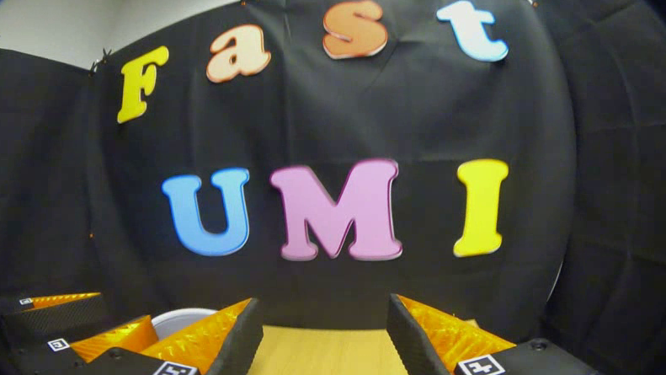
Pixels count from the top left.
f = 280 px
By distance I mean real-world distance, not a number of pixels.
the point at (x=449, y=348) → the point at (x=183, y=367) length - 10 centimeters
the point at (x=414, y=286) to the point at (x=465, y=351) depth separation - 48 centimeters
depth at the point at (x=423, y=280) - 56 centimeters
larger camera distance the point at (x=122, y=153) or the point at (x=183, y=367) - The point at (x=122, y=153)
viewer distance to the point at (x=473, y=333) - 9 centimeters
